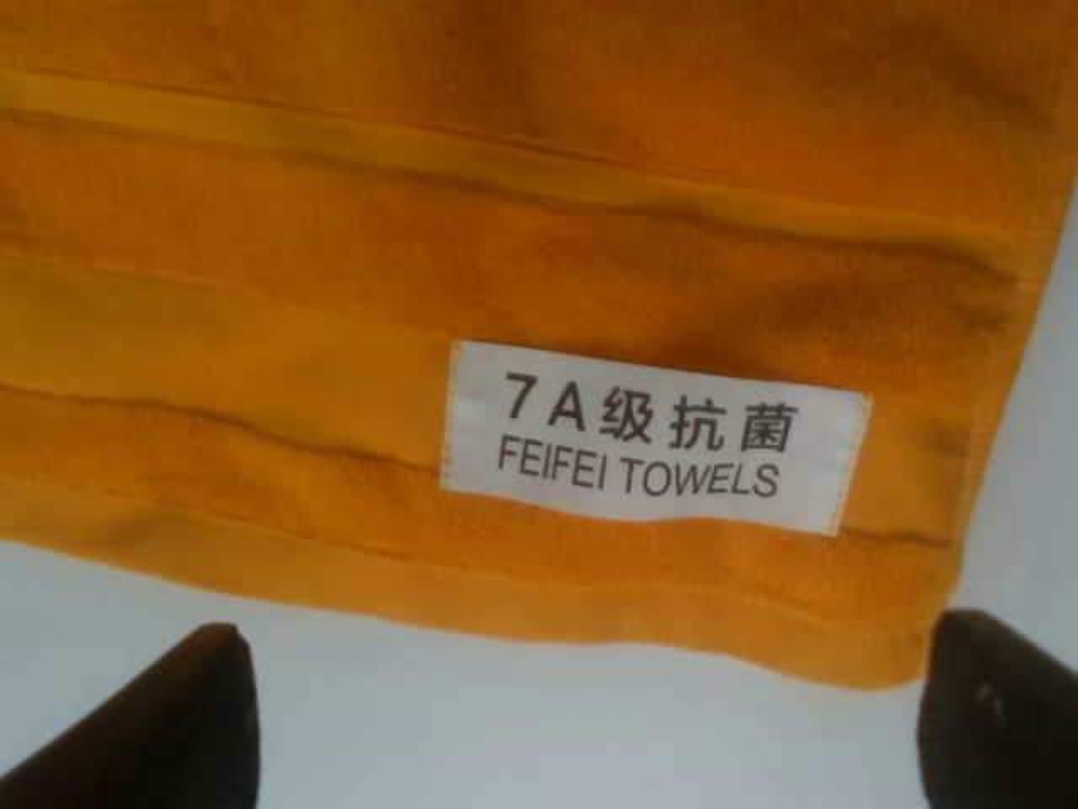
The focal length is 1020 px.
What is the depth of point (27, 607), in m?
0.23
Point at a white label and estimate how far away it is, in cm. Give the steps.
Pixel: (585, 437)
Edges: (449, 418), (853, 471)
Apparent span = sqrt((853 - 449)**2 + (471 - 418)**2) = 407 px
Physical span ~ 8.0 cm
Distance from the camera = focal length * physical span / apparent span = 1020 * 8.0 / 407 = 20.0 cm
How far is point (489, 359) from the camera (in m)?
0.20
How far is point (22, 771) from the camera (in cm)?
9.0
